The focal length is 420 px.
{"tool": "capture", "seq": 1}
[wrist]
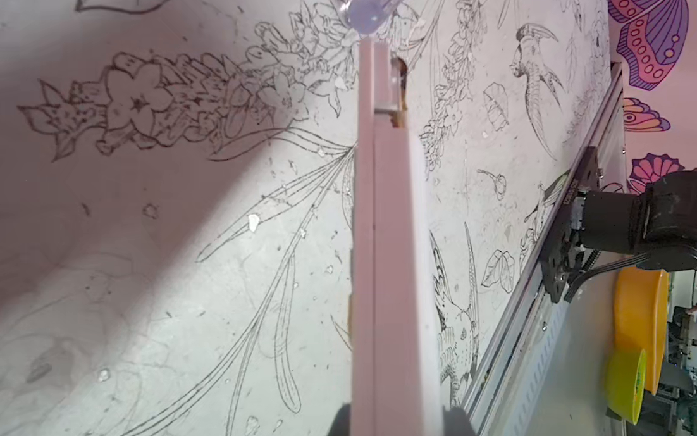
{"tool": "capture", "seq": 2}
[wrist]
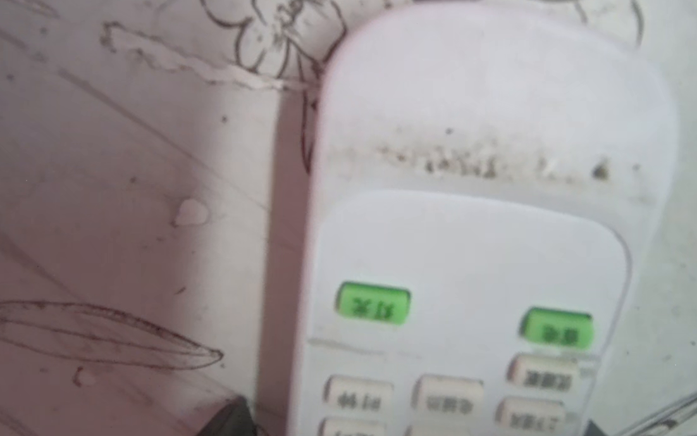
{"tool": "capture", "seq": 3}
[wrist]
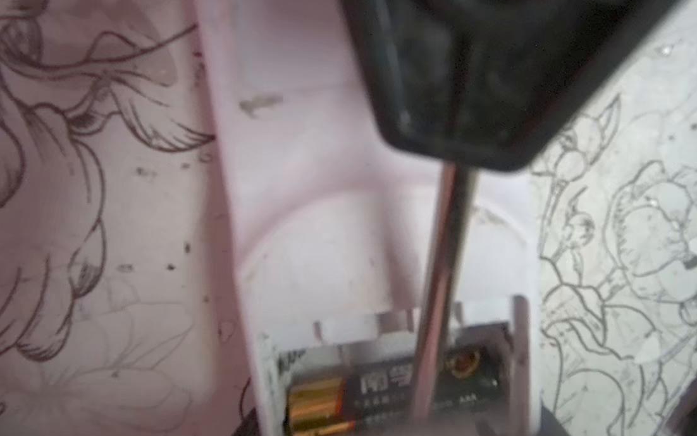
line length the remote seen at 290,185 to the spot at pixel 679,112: 86 mm
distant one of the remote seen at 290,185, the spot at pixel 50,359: the spot at pixel 50,359
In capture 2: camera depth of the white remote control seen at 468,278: 66 mm
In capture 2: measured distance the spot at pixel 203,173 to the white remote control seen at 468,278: 51 mm
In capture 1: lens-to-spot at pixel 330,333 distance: 205 mm
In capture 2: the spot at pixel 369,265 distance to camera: 67 mm
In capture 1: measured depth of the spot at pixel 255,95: 160 mm
